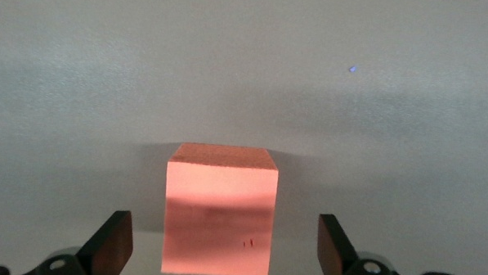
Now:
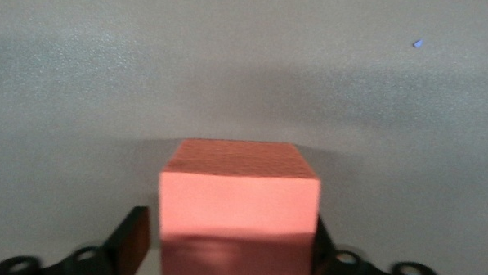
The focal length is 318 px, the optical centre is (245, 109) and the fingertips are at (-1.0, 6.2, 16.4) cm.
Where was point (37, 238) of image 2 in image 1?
[57, 224]
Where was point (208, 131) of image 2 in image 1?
[193, 137]
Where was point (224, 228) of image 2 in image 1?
[212, 202]
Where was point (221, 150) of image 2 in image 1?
[210, 151]
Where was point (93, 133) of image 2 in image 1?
[104, 140]
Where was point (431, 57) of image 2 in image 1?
[363, 79]
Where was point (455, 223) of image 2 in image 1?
[389, 208]
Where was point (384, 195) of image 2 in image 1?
[332, 186]
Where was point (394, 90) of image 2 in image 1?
[336, 104]
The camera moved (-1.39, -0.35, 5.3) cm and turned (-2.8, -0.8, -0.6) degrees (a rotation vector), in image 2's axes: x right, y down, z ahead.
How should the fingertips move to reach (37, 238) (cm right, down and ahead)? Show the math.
Match in image 1: (57, 224)
Lens distortion: small
With the camera's turn undone = (57, 224) rotated by (2.8, 0.8, 0.6) degrees = (65, 204)
Disparity in y = 204 - 238 = -34 px
Pixels from centre = 204 - 109 = 95 px
Depth = (focal length × move down - pixels from centre × move ahead) / disparity = (318 × (-0.35) - 95 × 5.3) / (-34) = (-111.3 - 503.5) / (-34) = -614.8 / (-34) = 18.1 cm
Right of the camera ≈ -12.0 cm
Down from the camera ≈ 7.4 cm
Offset = (right, down, depth) - fingertips = (-12.0, 7.4, 18.1) - (-1.0, 6.2, 16.4) = (-11.0, 1.2, 1.7) cm
Between the fingers? no
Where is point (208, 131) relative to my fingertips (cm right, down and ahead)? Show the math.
Match in image 1: (193, 137)
Lens distortion: small
With the camera's turn undone = (193, 137) rotated by (2.8, 0.8, 0.6) degrees = (197, 121)
Disparity in x = 197 - 208 = -11 px
Pixels from centre = 197 - 245 = -48 px
Depth = (focal length × move right - pixels from centre × move ahead) / disparity = (318 × (-1.39) - (-48) × 5.3) / (-11) = (-442.02 - (-254.4)) / (-11) = -187.62 / (-11) = 17.1 cm
Right of the camera = (x - centre x) × depth / focal length = (208 - 245) × 17.1 / 318 = -2.0 cm
Down from the camera = (y - centre y) × depth / focal length = (131 - 109) × 17.1 / 318 = 1.2 cm
Offset = (right, down, depth) - fingertips = (-2.0, 1.2, 17.1) - (-1.0, 6.2, 16.4) = (-1.0, -5.0, 0.7) cm
Between the fingers? no
